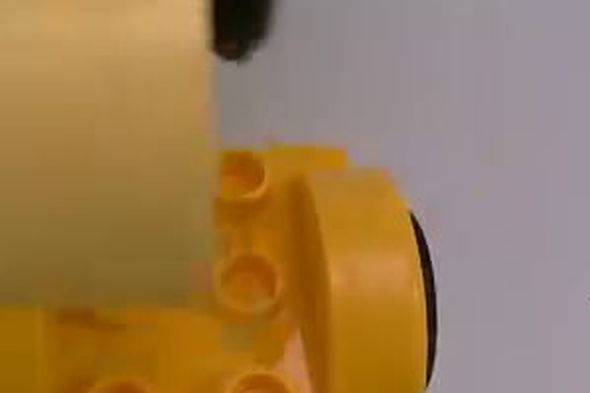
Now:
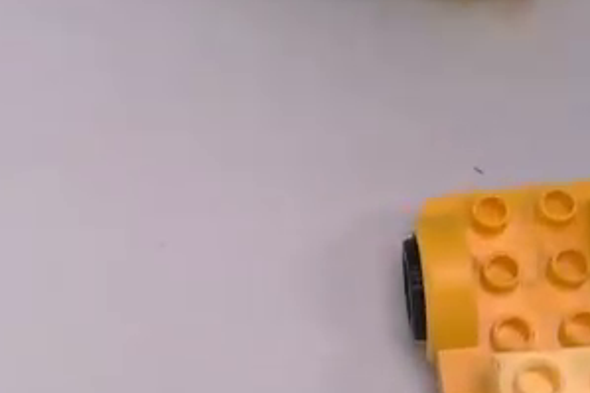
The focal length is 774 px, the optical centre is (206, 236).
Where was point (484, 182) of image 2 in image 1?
hidden
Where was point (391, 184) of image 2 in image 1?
hidden
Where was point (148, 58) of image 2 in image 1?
out of view
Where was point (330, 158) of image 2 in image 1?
out of view
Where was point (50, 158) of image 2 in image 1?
out of view
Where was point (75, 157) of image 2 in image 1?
out of view
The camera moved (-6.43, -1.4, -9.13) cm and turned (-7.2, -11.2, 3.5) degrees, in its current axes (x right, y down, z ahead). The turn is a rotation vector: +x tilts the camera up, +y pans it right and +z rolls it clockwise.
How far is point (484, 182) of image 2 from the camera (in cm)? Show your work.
In image 1: hidden, so can't triangulate
Depth by eye ≈ 22.2 cm
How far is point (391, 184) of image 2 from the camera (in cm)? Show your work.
In image 1: hidden, so can't triangulate
Depth by eye ≈ 22.8 cm
